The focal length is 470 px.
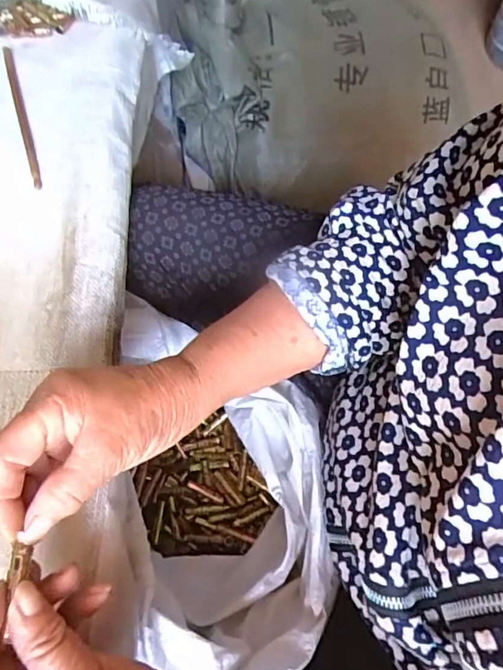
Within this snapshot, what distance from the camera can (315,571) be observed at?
0.384 m

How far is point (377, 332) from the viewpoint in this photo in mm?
322

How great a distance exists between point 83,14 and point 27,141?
0.152m

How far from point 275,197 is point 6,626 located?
656 millimetres

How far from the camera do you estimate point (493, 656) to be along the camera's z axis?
0.640ft

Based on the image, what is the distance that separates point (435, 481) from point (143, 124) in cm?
43.1

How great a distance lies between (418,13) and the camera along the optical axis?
2.752ft

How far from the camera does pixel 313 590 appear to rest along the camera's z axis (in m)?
0.382

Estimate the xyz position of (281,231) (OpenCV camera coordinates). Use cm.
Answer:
(2.5, -8.9, 39.9)

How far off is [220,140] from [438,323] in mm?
538

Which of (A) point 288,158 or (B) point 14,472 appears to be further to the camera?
(A) point 288,158

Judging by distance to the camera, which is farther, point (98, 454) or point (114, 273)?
point (114, 273)

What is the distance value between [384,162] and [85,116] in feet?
1.678

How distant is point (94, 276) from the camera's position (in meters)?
0.352

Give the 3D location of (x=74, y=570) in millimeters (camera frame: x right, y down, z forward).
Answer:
(-92, 121, 249)

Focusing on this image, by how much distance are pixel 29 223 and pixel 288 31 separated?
1.844 feet

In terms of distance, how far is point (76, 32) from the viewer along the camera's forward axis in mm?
438

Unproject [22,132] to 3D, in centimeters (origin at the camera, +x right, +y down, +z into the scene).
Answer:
(-20.4, -18.0, 39.9)

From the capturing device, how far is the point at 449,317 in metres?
0.250

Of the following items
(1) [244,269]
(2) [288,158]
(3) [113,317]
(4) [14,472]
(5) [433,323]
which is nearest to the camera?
(4) [14,472]

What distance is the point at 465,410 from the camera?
0.761 feet

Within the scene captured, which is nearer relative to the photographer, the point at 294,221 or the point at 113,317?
the point at 113,317

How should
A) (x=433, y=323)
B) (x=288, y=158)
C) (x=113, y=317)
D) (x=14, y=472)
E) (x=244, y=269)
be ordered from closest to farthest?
(x=14, y=472)
(x=433, y=323)
(x=113, y=317)
(x=244, y=269)
(x=288, y=158)
